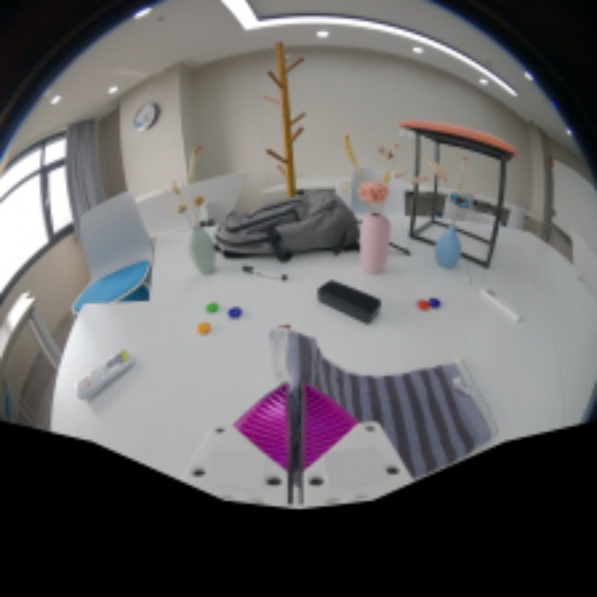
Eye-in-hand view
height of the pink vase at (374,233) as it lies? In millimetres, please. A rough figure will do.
148 mm
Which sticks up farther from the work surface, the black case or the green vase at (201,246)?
the green vase
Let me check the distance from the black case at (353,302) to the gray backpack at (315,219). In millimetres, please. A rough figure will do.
324 mm
